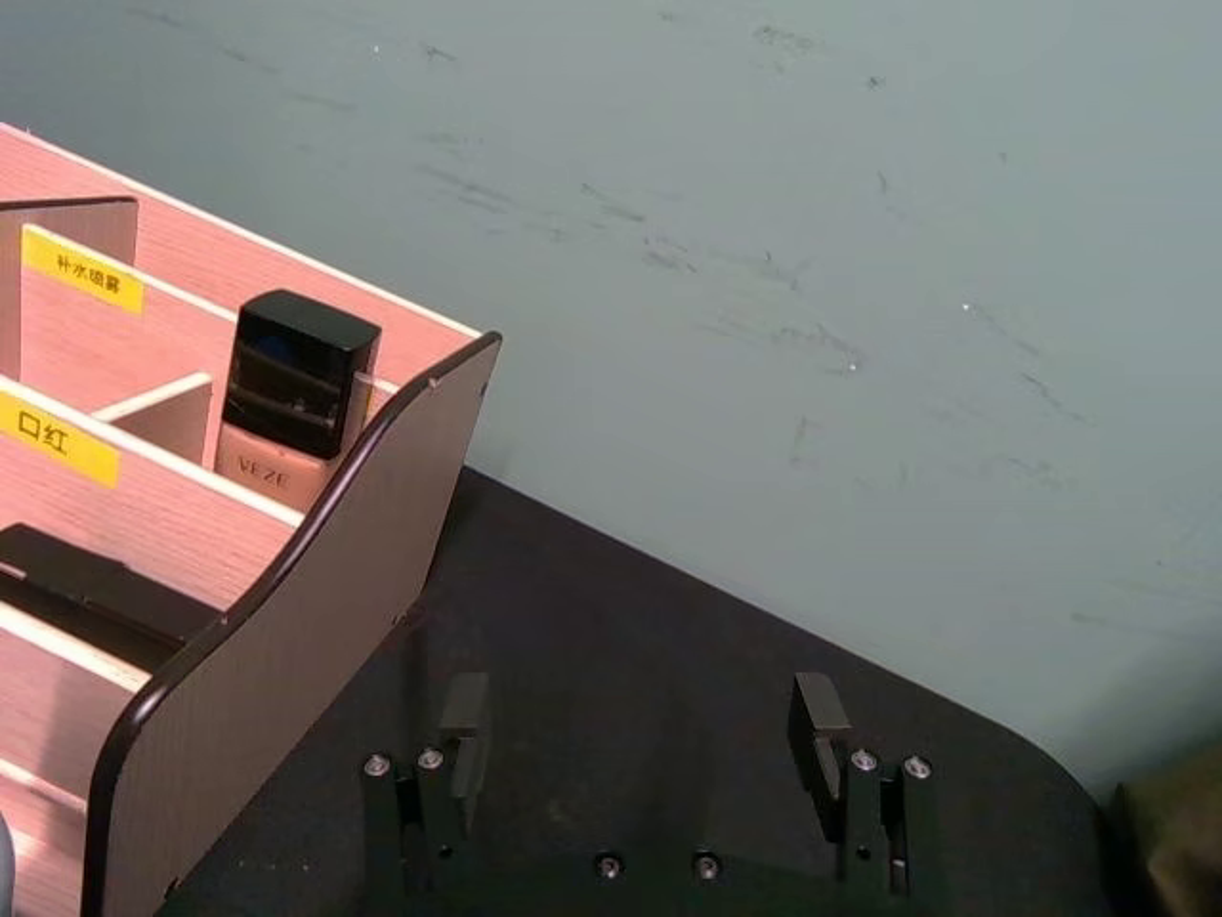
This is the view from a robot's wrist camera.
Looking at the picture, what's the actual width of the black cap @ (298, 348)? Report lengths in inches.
I'd put it at 1.4 in.

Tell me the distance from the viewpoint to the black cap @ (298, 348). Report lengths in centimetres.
Somewhere near 22.3 cm.

